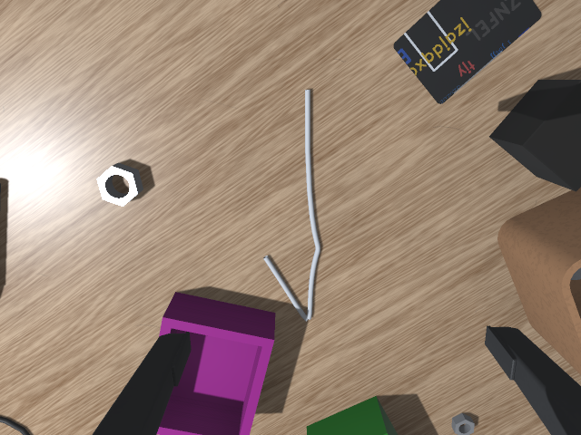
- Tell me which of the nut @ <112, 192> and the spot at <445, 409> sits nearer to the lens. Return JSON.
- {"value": "nut @ <112, 192>"}
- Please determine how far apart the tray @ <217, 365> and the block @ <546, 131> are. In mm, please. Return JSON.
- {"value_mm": 293}
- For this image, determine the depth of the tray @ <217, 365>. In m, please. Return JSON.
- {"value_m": 0.372}
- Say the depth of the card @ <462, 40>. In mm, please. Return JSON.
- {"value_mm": 305}
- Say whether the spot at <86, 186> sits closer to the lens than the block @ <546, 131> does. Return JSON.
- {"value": false}
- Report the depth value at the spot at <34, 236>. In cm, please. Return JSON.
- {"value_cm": 34.1}
